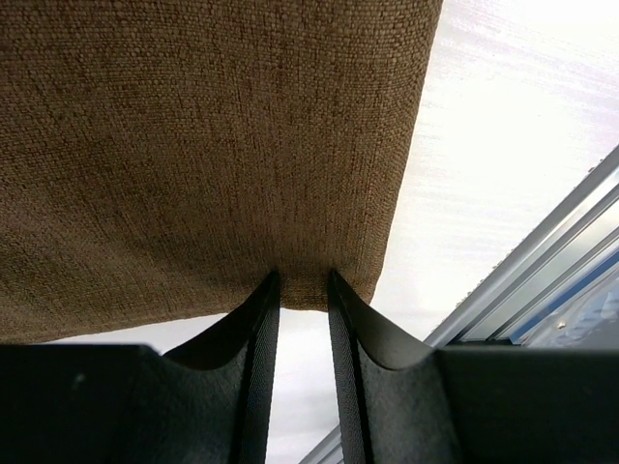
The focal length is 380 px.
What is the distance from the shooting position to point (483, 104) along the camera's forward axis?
11.4 centimetres

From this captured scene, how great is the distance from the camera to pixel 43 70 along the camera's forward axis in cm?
7.9

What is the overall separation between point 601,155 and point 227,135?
139 millimetres

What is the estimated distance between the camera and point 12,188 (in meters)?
0.097

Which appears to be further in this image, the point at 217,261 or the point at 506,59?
the point at 217,261

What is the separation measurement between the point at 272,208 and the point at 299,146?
0.023 m

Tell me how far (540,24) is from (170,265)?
130 millimetres

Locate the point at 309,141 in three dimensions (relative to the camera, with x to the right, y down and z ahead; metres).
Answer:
(0.000, -0.025, 0.103)

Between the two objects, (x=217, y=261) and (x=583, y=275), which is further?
(x=583, y=275)

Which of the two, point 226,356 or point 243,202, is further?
point 243,202

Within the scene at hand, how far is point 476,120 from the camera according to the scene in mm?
117

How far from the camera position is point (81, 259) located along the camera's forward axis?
119mm

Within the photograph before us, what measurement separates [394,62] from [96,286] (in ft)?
0.381

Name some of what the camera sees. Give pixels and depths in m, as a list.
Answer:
- napkin (193,135): 0.096 m

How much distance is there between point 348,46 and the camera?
0.086 m

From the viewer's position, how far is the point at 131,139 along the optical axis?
94 mm

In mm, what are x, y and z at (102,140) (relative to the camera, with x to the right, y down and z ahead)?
(-51, -23, 93)

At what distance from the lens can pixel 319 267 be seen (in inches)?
5.57
